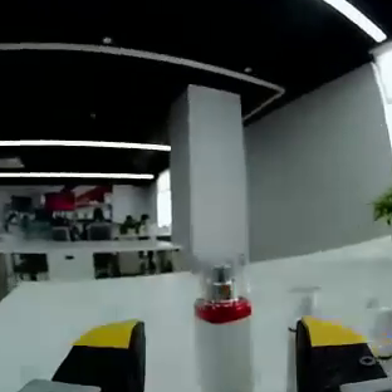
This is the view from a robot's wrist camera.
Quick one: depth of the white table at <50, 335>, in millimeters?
367 mm
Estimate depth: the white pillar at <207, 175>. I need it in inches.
114.3 in
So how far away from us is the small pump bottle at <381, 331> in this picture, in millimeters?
141 mm
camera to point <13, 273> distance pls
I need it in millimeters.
2362 mm
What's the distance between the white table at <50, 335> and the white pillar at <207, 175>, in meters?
2.607 m
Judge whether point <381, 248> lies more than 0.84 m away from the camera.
Yes
